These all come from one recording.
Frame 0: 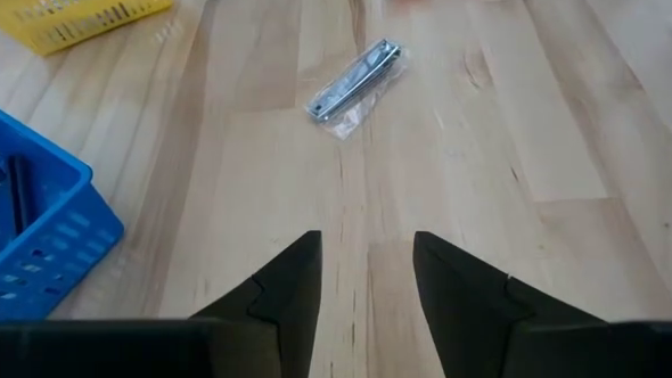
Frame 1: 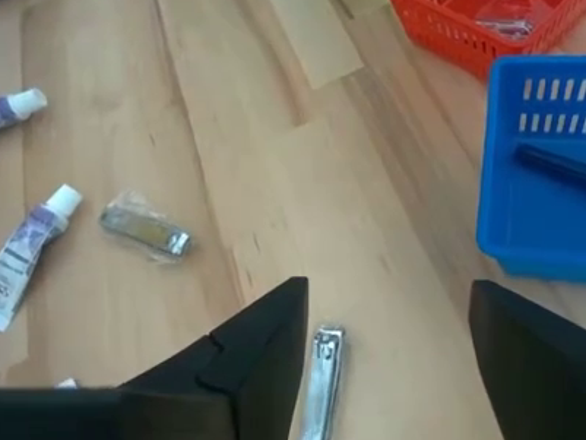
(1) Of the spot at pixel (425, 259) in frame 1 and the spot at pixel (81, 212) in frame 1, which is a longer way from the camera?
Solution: spot at pixel (81, 212) in frame 1
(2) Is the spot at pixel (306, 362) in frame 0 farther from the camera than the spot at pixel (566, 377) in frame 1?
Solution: Yes
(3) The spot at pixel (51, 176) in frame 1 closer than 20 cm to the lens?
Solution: No
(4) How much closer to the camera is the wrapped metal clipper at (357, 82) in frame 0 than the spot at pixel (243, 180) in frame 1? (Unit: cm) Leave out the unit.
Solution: 7.2
